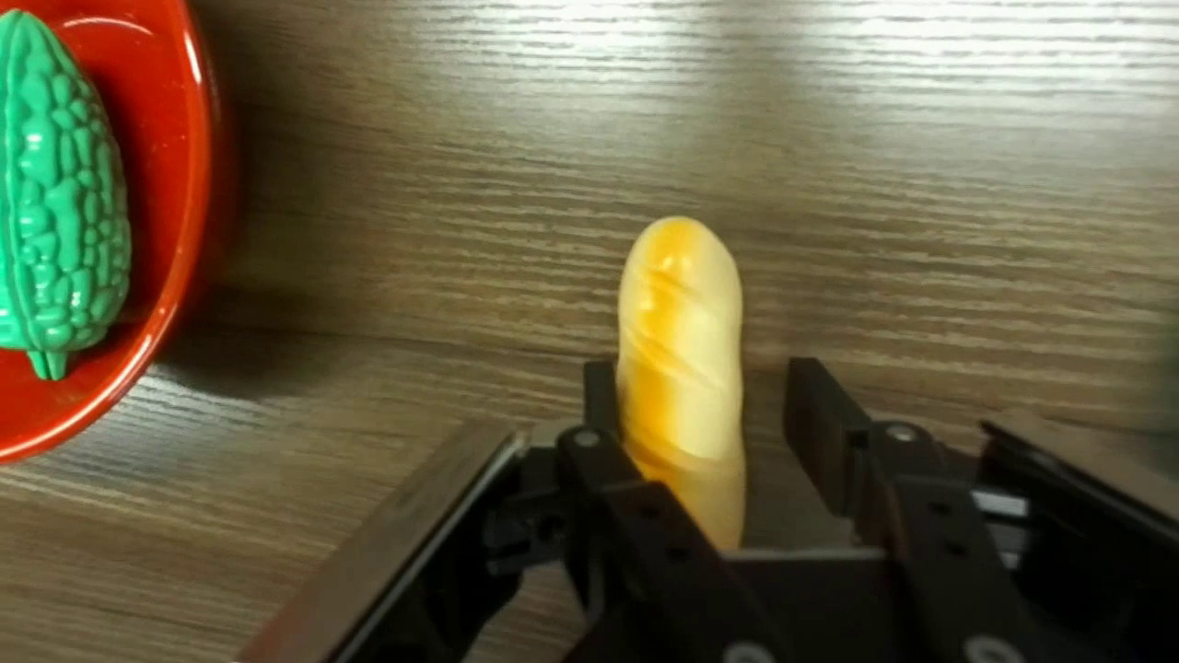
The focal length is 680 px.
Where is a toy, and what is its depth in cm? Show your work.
Pixel: (681, 342)
Opposite edges: (615, 385), (743, 383)
Size in pixels = sqrt((743 - 615)^2 + (385 - 383)^2) = 128 px
True size ≈ 3.0 cm
Depth = focal length * true size / size in pixels = 680 * 3.0 / 128 = 15.9 cm
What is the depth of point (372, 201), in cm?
19.8
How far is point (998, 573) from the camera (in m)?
0.082
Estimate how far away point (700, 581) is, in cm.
8.4
